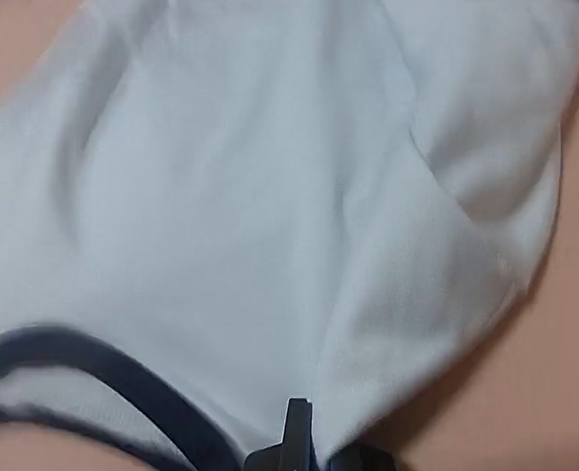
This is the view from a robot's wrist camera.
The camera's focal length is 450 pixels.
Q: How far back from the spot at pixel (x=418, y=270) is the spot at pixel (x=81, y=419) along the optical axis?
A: 28 mm
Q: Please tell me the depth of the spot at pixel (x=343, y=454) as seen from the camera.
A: 88 mm
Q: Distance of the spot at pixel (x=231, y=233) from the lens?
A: 148 mm
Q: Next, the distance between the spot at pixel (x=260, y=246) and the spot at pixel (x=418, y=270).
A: 55 mm
